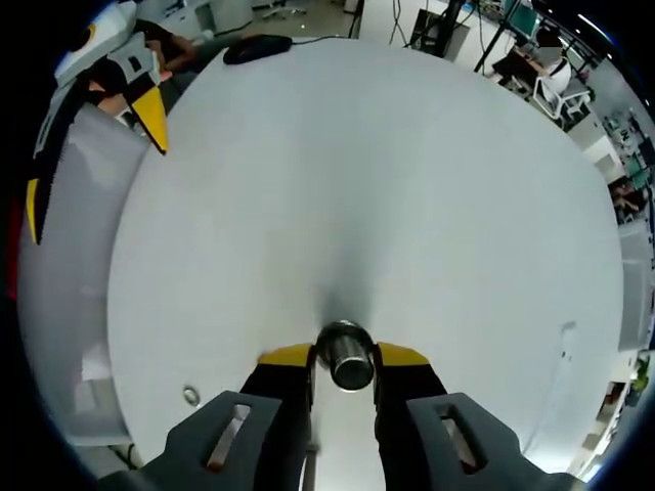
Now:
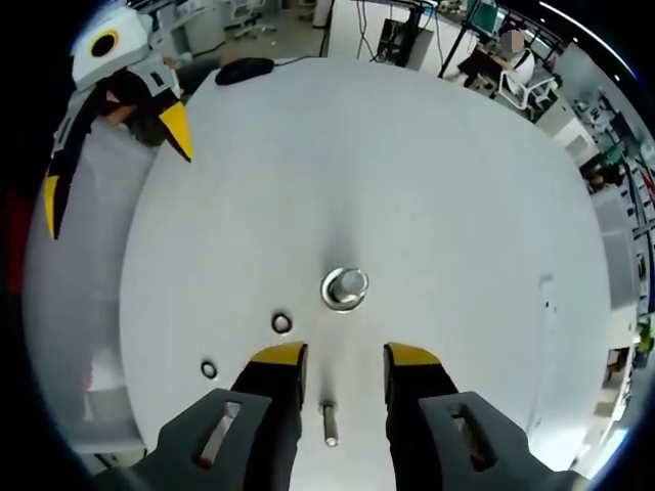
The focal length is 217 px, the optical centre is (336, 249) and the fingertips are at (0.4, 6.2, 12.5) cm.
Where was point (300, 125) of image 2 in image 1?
[314, 114]
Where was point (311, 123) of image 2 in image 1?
[328, 112]
